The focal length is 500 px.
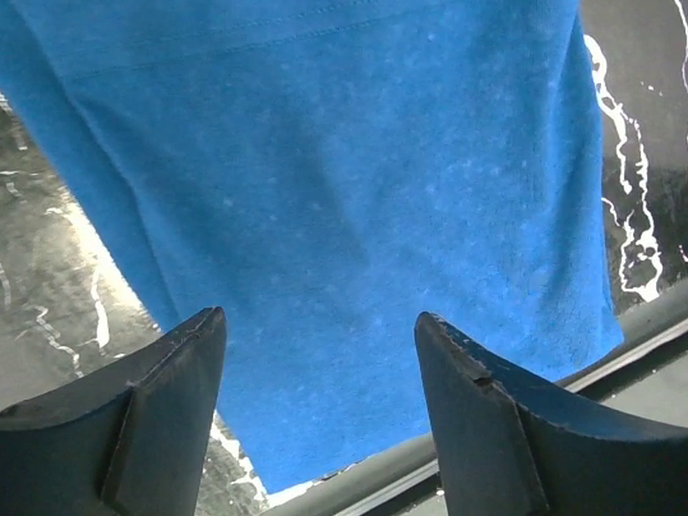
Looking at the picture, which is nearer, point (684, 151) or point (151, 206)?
point (151, 206)

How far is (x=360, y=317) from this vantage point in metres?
0.22

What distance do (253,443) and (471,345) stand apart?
144 millimetres

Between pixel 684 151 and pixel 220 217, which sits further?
pixel 684 151

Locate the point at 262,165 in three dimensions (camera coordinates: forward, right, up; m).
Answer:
(0.182, -0.030, 0.034)

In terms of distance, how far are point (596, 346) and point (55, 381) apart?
249 mm

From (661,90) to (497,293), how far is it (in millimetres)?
118

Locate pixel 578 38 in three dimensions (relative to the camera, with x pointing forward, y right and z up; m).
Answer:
(0.203, 0.095, 0.088)

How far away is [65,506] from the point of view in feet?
0.20

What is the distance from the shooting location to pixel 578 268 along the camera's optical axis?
0.23 m

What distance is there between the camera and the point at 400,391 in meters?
0.23

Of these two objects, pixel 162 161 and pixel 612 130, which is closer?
pixel 162 161

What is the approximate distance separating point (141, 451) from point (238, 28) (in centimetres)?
13.4

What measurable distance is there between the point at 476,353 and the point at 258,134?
0.11 m

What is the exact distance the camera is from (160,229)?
0.18 metres

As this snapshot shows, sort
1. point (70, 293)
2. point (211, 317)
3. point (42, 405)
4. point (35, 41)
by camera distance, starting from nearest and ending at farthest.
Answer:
point (42, 405) → point (211, 317) → point (35, 41) → point (70, 293)

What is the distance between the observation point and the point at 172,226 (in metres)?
0.18

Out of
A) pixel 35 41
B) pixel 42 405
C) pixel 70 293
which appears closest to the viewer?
pixel 42 405

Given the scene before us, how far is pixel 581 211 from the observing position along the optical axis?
223 millimetres

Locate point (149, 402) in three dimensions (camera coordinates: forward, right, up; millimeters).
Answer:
(87, -35, -26)

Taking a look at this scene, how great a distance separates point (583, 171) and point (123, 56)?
18.8 cm

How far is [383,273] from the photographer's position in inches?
8.36

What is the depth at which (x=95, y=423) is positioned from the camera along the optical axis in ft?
0.22
